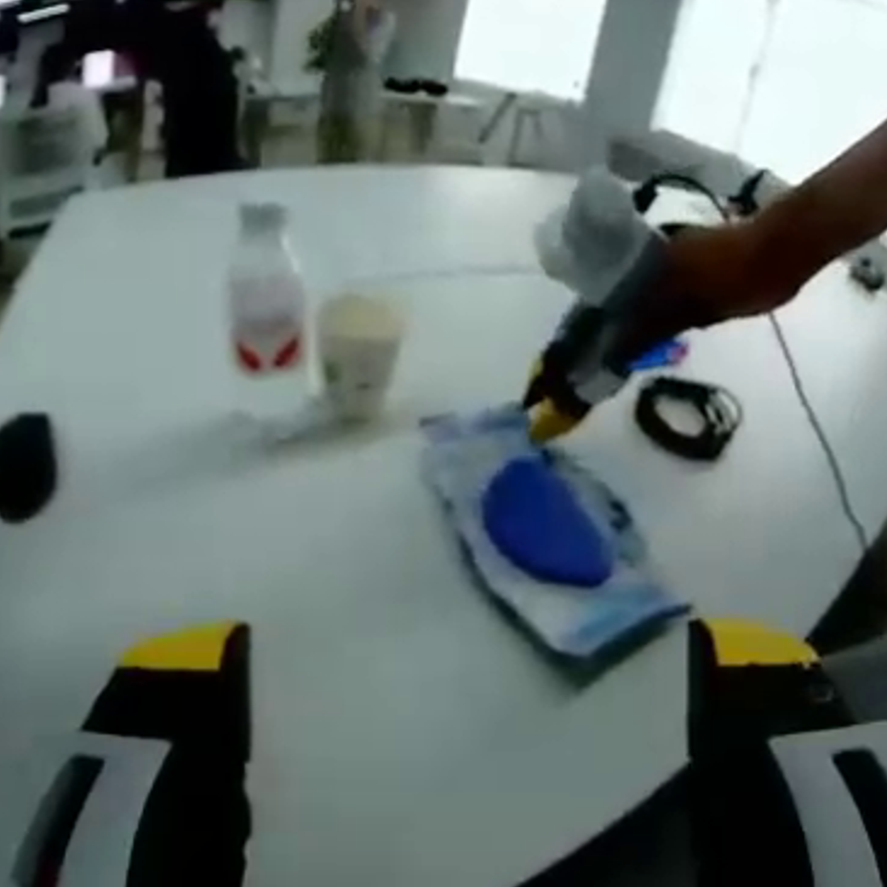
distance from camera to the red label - 29.7 cm
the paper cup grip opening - 5.5 cm
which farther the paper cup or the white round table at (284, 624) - the paper cup
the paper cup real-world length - 9.8 cm
